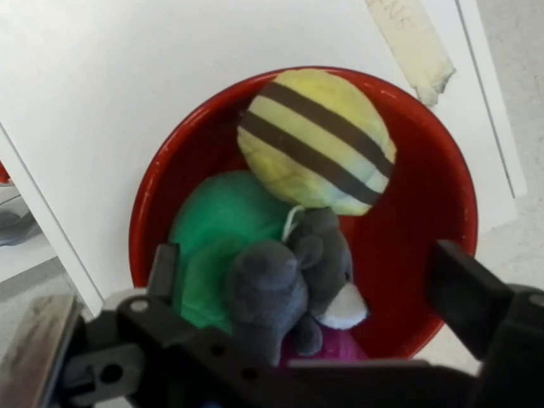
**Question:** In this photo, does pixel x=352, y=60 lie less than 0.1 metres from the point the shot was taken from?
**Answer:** no

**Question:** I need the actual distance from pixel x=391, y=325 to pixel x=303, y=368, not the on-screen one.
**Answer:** 0.163 metres

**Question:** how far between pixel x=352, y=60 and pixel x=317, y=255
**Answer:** 0.118 metres

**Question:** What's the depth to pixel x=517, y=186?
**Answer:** 0.278 metres

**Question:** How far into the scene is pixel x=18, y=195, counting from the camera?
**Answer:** 0.593 metres

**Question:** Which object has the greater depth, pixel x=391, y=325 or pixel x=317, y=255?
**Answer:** pixel x=391, y=325

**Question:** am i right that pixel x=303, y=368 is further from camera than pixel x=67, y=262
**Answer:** no

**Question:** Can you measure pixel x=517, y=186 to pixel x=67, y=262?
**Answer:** 0.257 metres

